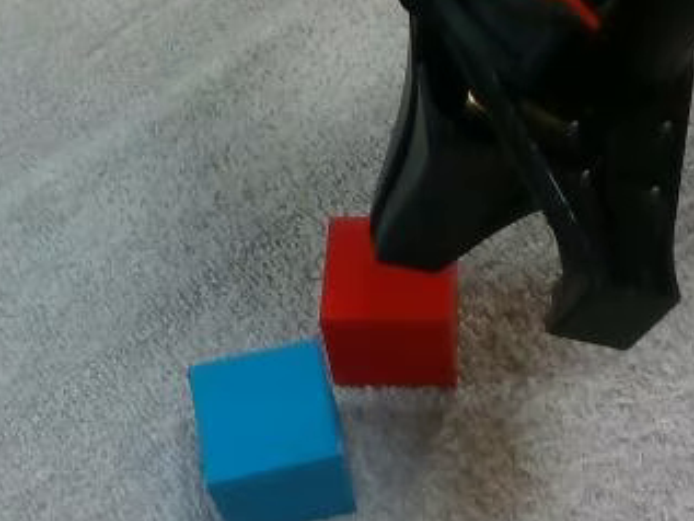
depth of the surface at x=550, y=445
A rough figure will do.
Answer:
39 centimeters
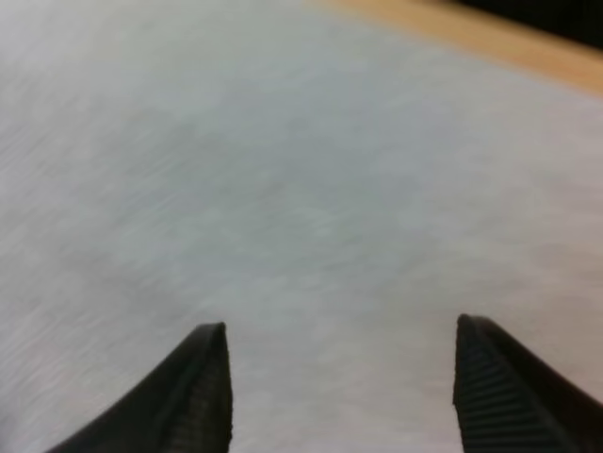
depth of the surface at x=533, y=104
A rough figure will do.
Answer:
41 centimeters
